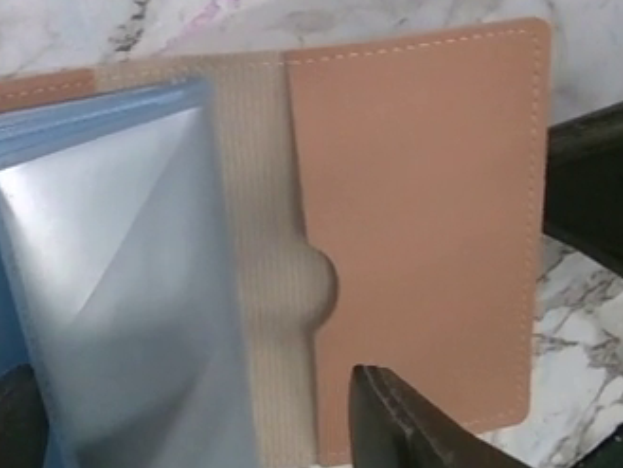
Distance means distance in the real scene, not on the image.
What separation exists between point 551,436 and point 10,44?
0.226m

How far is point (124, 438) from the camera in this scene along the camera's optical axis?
0.151 metres

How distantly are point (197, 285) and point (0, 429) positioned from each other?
0.060 metres

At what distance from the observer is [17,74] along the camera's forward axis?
15.9 centimetres

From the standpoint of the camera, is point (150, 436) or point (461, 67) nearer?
point (150, 436)

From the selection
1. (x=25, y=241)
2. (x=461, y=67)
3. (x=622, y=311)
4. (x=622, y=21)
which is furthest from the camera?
(x=622, y=311)

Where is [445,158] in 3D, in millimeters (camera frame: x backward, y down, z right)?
(-183, -16, 29)

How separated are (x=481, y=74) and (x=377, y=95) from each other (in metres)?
0.024

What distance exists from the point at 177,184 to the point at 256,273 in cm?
3.4

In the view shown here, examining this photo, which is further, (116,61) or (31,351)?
(116,61)

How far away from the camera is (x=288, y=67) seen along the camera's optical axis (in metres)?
0.170

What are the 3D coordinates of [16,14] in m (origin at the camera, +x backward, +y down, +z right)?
(-0.157, -0.042, -0.057)

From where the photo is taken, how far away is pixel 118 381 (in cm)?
14.9

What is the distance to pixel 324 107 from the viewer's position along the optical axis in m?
0.172

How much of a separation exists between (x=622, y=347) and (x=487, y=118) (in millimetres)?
162

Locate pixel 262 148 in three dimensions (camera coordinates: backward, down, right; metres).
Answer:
(-0.176, -0.018, -0.011)

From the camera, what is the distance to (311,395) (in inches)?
7.79

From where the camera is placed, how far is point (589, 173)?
0.206m

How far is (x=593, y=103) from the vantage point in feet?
0.898

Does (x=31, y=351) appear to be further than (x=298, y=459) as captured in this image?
No

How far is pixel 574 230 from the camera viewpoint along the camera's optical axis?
0.213 meters

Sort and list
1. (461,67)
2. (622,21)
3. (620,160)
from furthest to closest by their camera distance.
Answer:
(622,21) > (620,160) > (461,67)

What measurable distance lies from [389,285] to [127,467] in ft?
0.235
